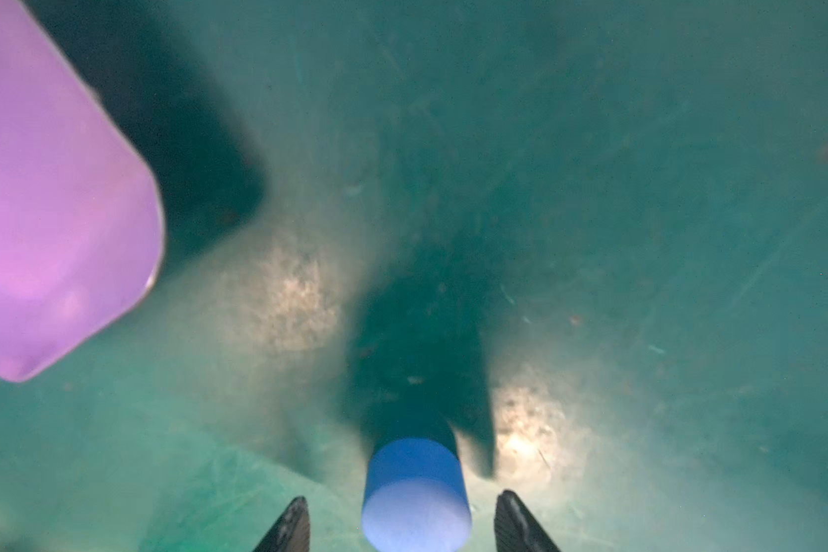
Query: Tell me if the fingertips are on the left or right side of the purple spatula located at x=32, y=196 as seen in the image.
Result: Right
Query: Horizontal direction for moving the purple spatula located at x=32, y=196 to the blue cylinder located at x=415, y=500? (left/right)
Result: Right
